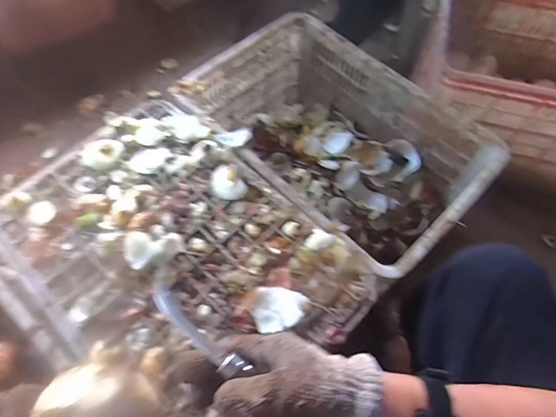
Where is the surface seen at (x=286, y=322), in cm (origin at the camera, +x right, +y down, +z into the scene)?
(1.1, 14.5, 47.5)

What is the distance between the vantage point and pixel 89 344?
0.47 meters

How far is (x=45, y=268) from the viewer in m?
0.51

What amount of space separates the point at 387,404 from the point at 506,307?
23.8 centimetres

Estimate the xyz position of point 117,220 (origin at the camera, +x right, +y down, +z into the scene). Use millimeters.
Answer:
(-233, 18, 550)

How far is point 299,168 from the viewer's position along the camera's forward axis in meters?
0.83

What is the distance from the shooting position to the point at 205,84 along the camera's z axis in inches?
30.21

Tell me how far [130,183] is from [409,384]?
0.49 meters

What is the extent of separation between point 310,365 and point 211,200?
35.3 cm

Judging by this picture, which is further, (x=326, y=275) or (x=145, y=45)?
(x=145, y=45)

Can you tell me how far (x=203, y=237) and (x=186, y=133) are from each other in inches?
7.68

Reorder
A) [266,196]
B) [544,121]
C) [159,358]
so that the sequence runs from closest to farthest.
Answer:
[159,358] < [266,196] < [544,121]

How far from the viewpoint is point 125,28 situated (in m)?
1.30

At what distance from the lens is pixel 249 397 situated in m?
0.25

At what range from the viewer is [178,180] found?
59.6cm

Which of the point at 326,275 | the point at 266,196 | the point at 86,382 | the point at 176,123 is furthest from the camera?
the point at 176,123

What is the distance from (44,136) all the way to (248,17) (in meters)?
0.81

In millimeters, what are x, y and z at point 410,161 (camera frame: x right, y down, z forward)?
(287, -101, 811)

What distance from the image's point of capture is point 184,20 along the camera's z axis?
4.253 feet

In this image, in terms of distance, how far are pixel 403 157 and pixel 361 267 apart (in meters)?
0.39

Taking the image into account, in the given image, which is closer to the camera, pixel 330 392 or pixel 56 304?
pixel 330 392

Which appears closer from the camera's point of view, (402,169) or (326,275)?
(326,275)

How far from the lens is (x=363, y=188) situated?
2.617 feet
